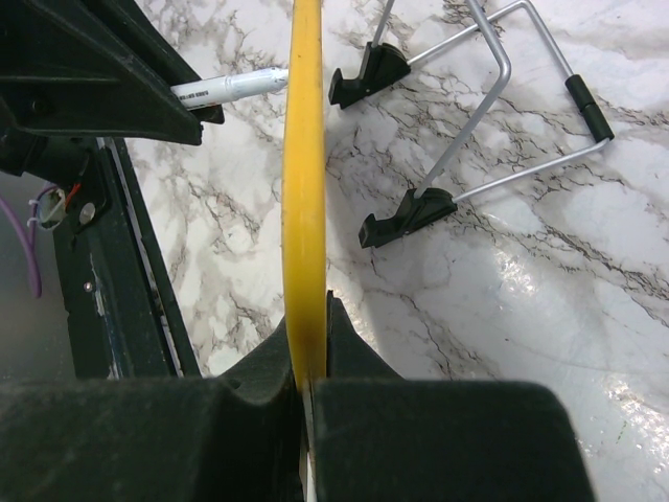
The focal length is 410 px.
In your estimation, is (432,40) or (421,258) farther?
(432,40)

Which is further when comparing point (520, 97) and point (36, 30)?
point (520, 97)

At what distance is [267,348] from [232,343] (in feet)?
0.949

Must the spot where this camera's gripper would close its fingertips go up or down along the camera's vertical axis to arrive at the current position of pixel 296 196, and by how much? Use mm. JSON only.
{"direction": "up", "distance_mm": 27}

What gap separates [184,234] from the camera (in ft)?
1.436

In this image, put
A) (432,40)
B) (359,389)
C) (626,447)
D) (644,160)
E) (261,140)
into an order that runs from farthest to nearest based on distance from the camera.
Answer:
(261,140) > (432,40) > (644,160) > (626,447) > (359,389)

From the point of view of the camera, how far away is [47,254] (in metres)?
0.550

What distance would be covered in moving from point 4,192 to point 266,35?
51.3 cm

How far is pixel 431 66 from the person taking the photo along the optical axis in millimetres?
351

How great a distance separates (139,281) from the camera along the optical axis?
44.4cm

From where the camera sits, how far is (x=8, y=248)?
598mm

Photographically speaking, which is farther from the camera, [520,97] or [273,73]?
[520,97]

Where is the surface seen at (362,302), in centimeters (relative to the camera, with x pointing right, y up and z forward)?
(1.9, -3.8, 32.0)

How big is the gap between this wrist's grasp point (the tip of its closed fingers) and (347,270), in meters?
0.185

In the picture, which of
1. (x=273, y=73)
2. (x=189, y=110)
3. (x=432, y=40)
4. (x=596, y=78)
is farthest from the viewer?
(x=432, y=40)

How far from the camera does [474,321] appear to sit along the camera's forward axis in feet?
0.910

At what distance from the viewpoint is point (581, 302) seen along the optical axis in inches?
9.89

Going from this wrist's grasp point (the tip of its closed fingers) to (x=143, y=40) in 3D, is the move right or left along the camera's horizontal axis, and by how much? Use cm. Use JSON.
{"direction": "left", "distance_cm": 7.3}

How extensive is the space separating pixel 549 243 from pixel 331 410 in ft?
0.905

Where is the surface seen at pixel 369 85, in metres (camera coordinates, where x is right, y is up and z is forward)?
(0.028, 0.147, 0.358)

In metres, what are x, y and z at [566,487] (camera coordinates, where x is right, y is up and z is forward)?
(0.016, -0.017, 0.029)

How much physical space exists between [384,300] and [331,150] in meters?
0.151

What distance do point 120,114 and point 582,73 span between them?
0.300 m

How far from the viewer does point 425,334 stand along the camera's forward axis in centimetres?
29.0

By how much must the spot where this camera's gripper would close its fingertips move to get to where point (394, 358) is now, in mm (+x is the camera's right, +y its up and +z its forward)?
(47, -56, 147)

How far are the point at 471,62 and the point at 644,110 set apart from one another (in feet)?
0.426

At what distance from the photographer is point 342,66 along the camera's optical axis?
0.398 meters
